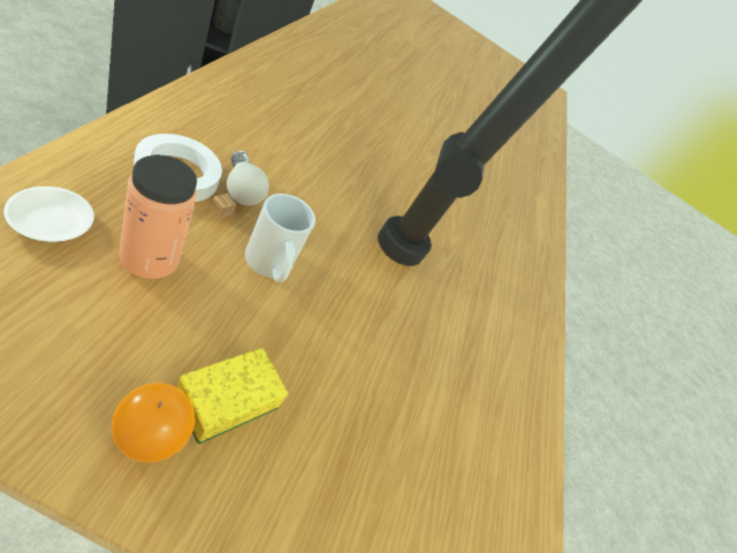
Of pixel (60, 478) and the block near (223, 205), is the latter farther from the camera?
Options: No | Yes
Yes
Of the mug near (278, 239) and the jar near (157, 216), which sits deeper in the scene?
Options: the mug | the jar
the mug
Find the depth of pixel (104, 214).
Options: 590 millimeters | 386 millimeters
590 millimeters
